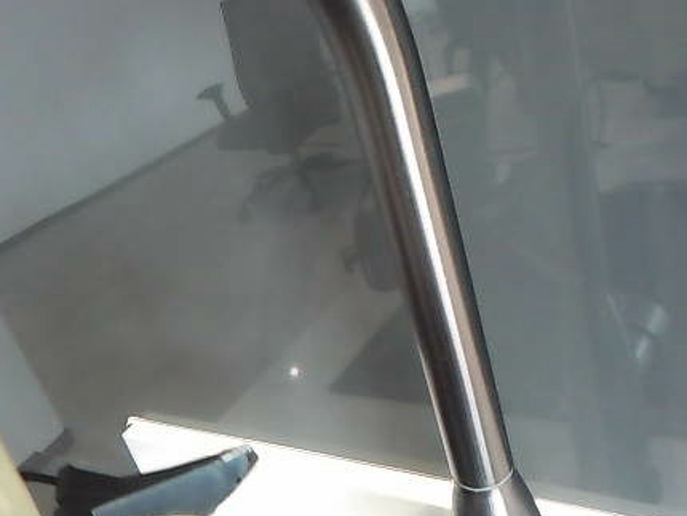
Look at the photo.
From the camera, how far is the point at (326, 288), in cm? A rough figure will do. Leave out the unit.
37
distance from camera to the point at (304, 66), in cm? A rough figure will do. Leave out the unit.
31
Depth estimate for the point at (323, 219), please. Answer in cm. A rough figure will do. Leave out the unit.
35
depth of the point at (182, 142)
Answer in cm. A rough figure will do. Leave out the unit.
37
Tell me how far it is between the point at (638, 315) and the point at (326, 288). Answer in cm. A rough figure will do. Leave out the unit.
15
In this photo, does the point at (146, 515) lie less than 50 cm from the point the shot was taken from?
Yes.
